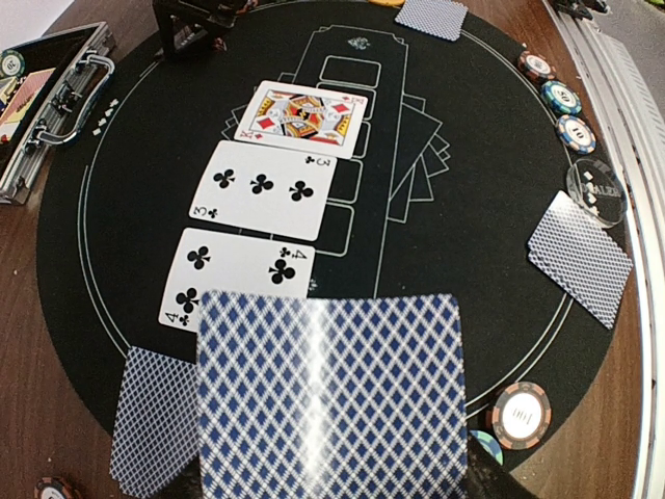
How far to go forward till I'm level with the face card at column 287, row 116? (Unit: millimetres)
193 millimetres
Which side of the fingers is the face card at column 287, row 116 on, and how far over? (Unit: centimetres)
left 4.2 centimetres
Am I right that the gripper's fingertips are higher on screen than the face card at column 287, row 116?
no
